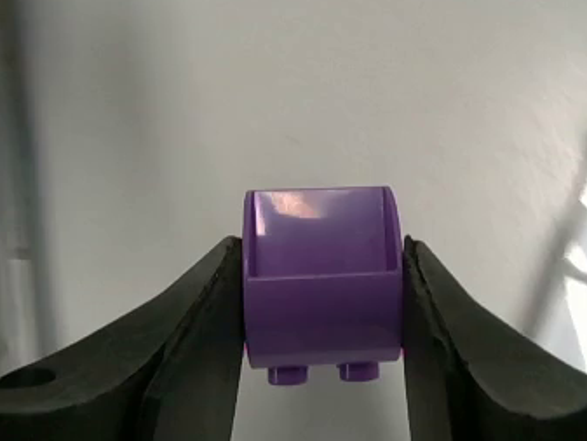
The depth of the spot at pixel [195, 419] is 9.7 centimetres.
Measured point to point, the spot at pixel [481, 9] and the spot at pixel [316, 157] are 10.6 centimetres apart.
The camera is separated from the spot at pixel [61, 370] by 8.1 centimetres.
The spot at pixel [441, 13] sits 31.8 centimetres from the camera.
